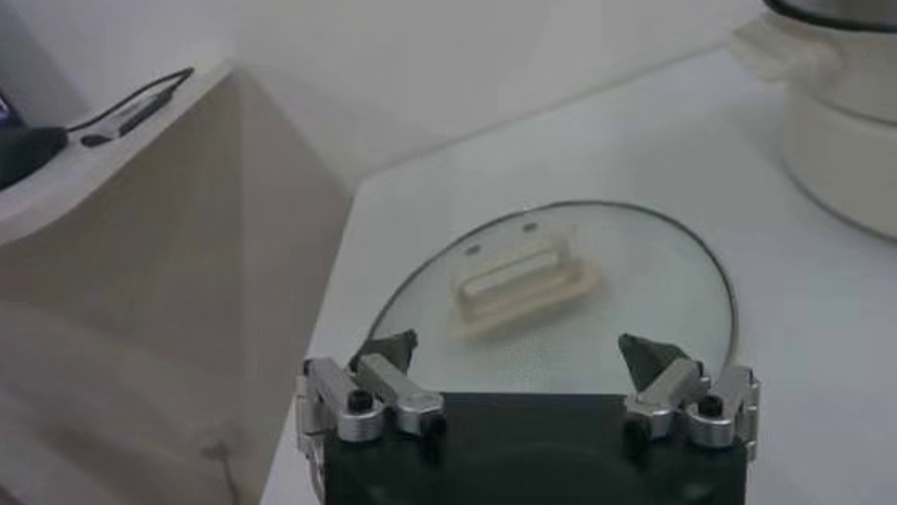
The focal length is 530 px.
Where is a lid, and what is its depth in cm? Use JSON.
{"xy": [574, 272], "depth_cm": 37.1}
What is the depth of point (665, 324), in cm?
35.3
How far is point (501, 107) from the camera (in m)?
0.688
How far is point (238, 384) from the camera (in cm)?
92.0
